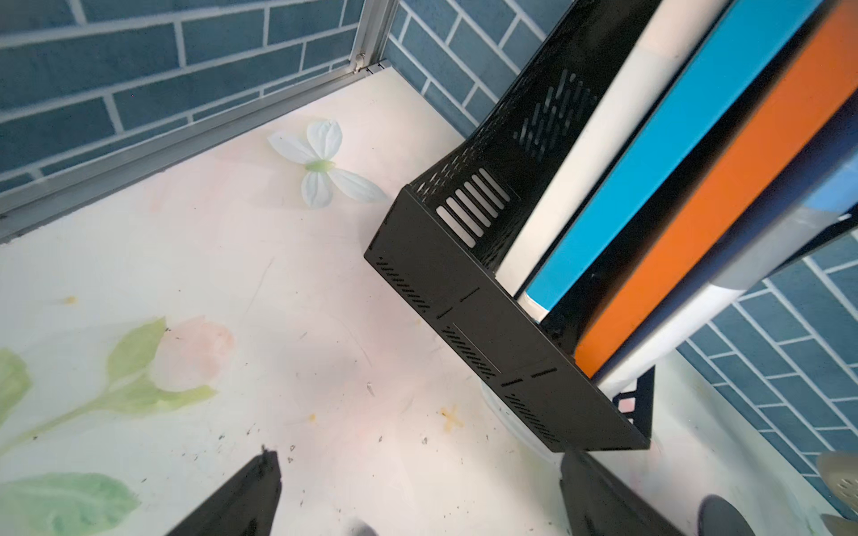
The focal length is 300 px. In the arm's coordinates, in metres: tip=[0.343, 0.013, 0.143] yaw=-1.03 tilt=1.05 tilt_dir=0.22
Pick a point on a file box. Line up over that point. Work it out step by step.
File box: at (454, 297)
Where the gripper would land: (320, 460)
Gap right in the image ≈ 0.078 m
Gap up in the image ≈ 0.108 m
Image right, in the arm's axes = (cos(yaw), sin(yaw)) = (cos(-1.03), sin(-1.03)) = (0.515, -0.857)
Image up, in the arm's axes = (-sin(yaw), cos(yaw)) = (0.857, 0.515)
Move = gap right × image right + gap up × image up = 0.078 × (0.515, -0.857) + 0.108 × (0.857, 0.515) = (0.133, -0.011) m
Goal = tip + move = (0.343, 0.013) + (0.133, -0.011) = (0.476, 0.002) m
Length of the move = √(0.133² + (-0.011)²) = 0.133 m
Lined up already (within 0.02 m)? 0.133 ≥ 0.02, so no
